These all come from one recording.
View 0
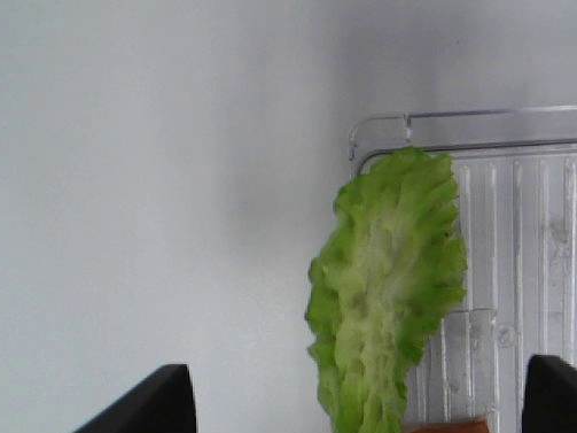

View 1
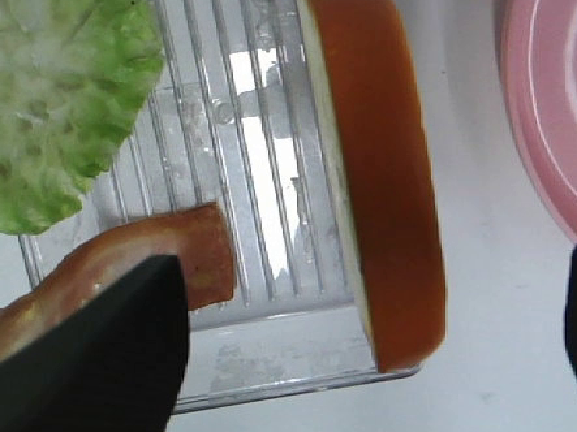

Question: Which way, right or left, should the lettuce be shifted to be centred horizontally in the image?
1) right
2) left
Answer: 1

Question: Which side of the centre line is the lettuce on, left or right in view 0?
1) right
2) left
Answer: 1

